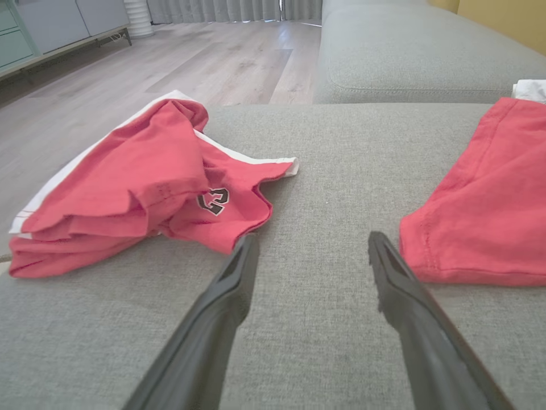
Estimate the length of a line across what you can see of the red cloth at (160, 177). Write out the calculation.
Actual span ≈ 19.3 cm
Edges: (38, 193), (296, 160)
Apparent span = √((296 - 38)² + (193 - 160)²) = 260 px
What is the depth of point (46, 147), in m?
1.079
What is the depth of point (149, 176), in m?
0.170
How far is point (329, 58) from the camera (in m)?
0.672
